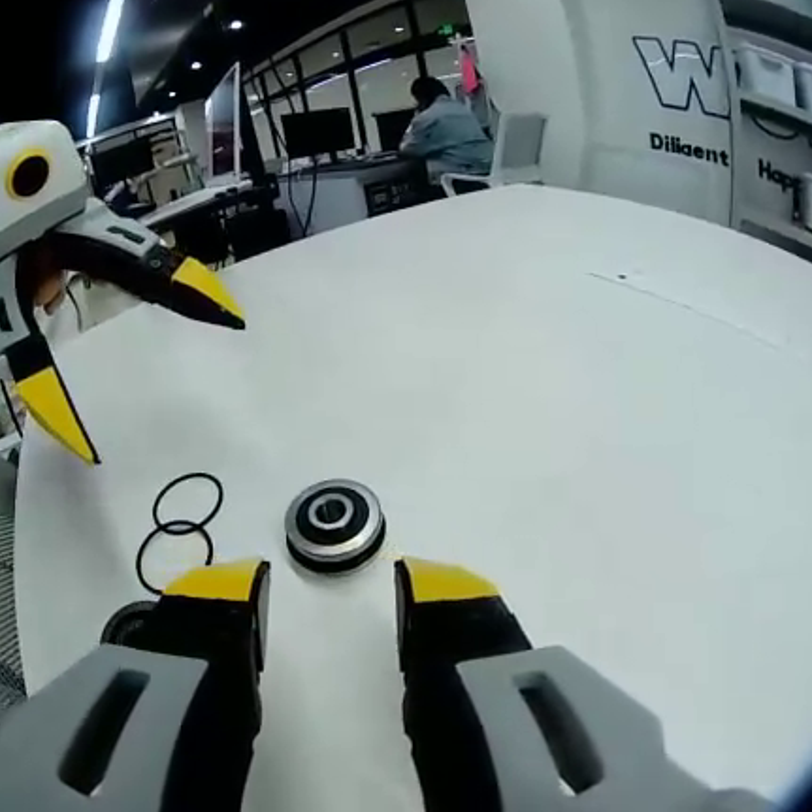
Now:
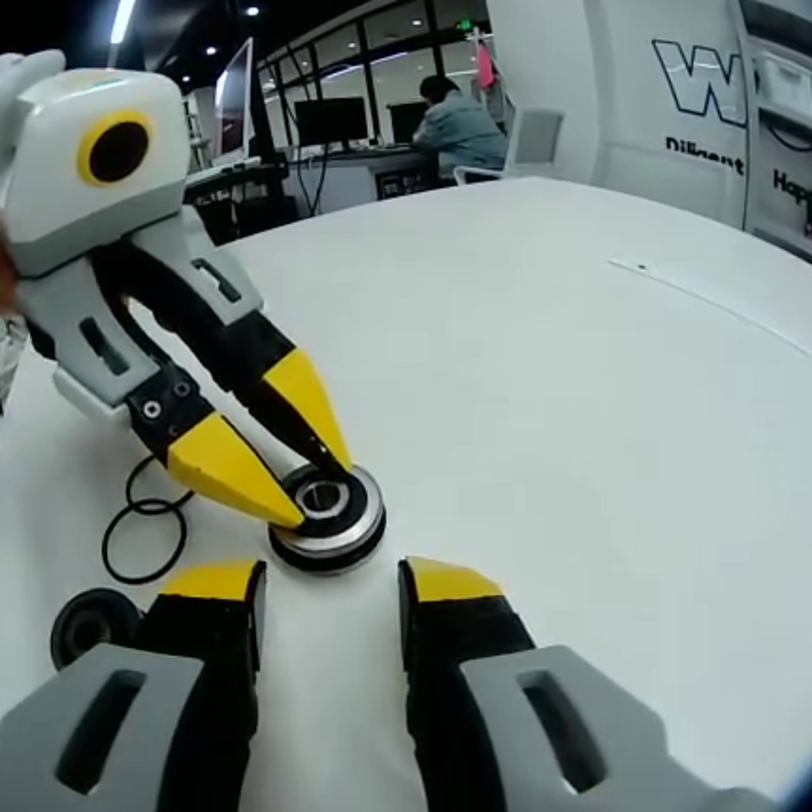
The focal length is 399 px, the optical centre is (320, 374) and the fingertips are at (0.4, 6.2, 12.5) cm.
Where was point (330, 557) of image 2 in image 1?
[336, 561]
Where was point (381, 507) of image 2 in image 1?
[381, 518]
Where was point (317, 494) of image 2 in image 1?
[326, 508]
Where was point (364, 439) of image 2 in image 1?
[363, 456]
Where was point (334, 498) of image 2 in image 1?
[341, 511]
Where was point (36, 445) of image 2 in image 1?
[62, 470]
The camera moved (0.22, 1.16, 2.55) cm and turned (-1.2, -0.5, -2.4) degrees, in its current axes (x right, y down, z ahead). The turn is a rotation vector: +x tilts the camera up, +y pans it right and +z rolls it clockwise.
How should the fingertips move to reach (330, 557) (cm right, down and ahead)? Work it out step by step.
In image 1: (336, 561)
Lens distortion: small
Without the rotation = (336, 561) rotated by (1.2, 0.5, 2.4) degrees = (332, 552)
Parallax in y = 552 − 557 = -5 px, too small to triangulate
Depth ≈ 12.3 cm
Right of the camera ≈ 0.3 cm
Down from the camera ≈ 6.1 cm
Offset = (right, down, depth) − fingertips = (0.3, 6.1, 12.3) − (0.4, 6.2, 12.5) = (-0.1, -0.1, -0.2) cm
Would the fingertips close on that exact spot? yes
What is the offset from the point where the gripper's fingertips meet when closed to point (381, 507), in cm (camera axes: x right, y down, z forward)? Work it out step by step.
In image 1: (381, 518)
Lens distortion: small
Without the rotation = (381, 518) rotated by (1.2, 0.5, 2.4) degrees = (378, 511)
Parallax in y = 511 − 507 = 4 px, too small to triangulate
Depth ≈ 13.1 cm
Right of the camera ≈ 2.1 cm
Down from the camera ≈ 4.6 cm
Offset = (right, down, depth) − fingertips = (2.1, 4.6, 13.1) − (0.4, 6.2, 12.5) = (1.7, -1.6, 0.6) cm
Would the fingertips close on that exact spot? maybe
